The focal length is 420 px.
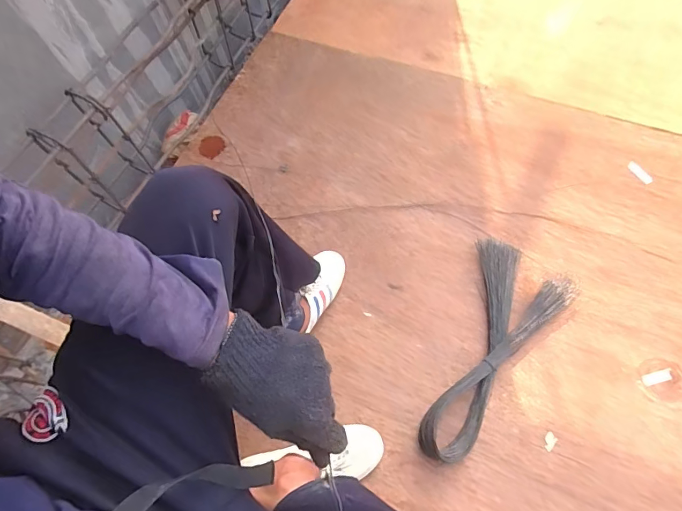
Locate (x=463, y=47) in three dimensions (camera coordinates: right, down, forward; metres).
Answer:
(0.342, -0.582, 1.171)

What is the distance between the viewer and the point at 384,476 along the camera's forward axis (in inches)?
27.65

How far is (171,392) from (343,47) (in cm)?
112.9

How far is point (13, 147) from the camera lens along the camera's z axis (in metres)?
0.80

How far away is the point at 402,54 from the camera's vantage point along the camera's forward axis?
1.20 m

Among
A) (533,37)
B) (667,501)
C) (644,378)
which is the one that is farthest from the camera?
(533,37)

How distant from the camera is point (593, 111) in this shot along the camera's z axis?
102.3cm

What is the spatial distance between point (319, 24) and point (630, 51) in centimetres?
88.9

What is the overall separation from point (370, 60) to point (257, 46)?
37.4 centimetres

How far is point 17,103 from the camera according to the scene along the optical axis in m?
0.78

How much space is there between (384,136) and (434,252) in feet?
1.10

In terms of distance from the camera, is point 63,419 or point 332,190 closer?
point 63,419

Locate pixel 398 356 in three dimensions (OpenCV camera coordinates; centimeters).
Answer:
(11.0, 19.3, 80.1)

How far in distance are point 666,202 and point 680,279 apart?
7.38 inches

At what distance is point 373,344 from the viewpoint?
815 mm

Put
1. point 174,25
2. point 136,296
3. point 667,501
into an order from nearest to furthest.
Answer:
point 136,296, point 667,501, point 174,25

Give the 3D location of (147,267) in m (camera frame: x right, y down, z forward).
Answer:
(-0.159, 0.010, 0.346)

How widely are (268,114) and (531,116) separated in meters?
0.66

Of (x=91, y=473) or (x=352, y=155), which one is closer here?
(x=91, y=473)

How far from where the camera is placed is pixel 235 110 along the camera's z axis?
3.660 ft

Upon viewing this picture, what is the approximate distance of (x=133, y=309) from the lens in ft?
1.10

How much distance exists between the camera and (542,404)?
74.3cm
